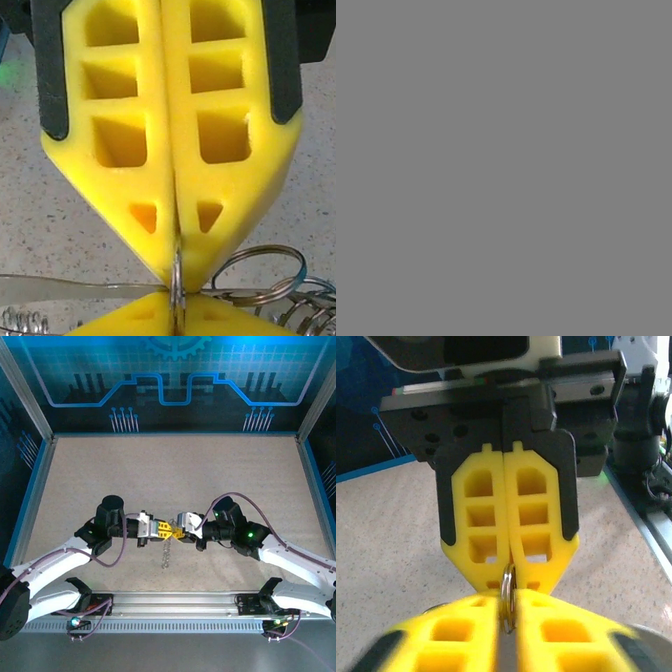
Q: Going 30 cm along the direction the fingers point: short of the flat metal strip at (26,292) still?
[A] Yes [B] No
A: B
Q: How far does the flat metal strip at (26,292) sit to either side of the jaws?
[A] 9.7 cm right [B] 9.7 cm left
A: B
